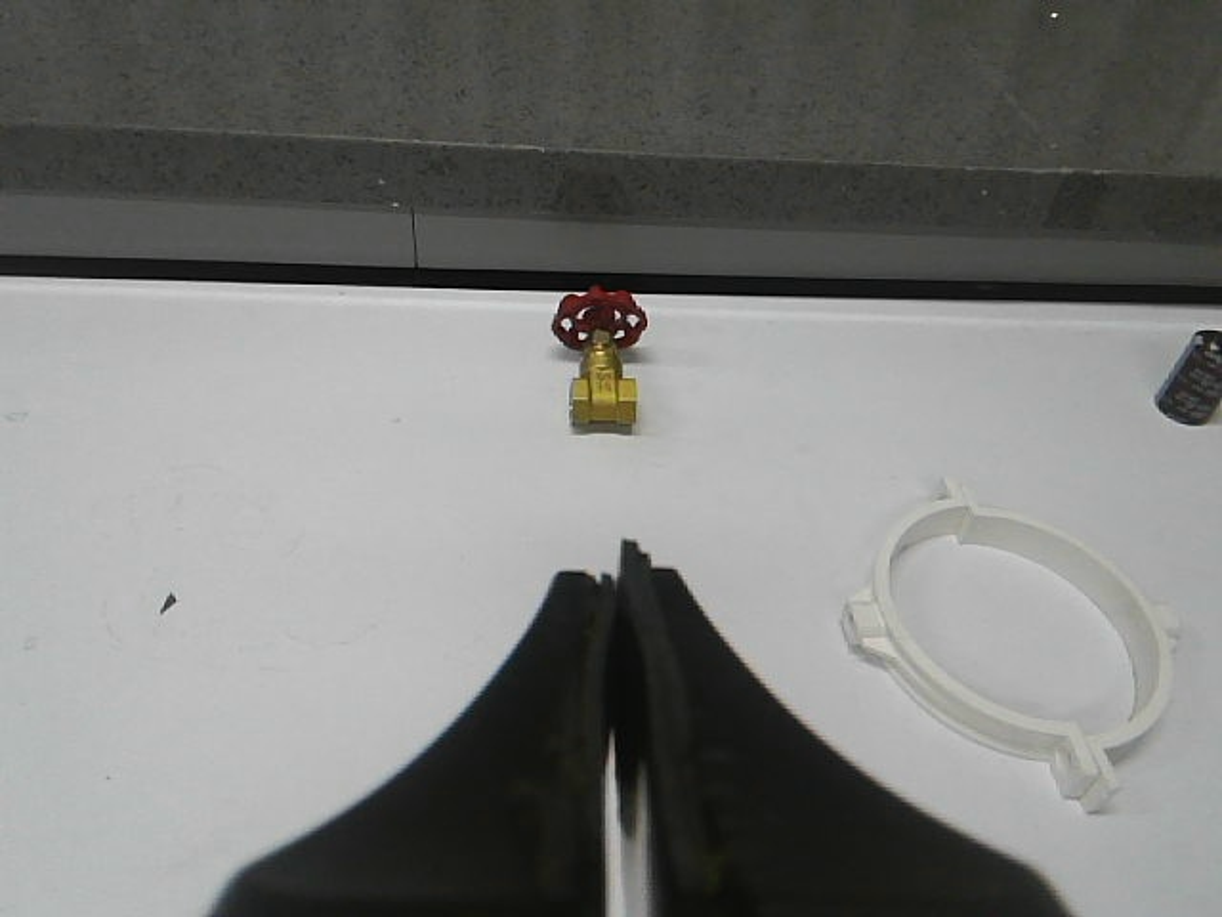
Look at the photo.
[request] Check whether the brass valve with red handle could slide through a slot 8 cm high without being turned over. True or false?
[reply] true
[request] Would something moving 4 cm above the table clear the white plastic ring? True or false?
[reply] true
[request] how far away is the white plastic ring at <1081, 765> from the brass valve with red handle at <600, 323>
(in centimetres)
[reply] 30.3 cm
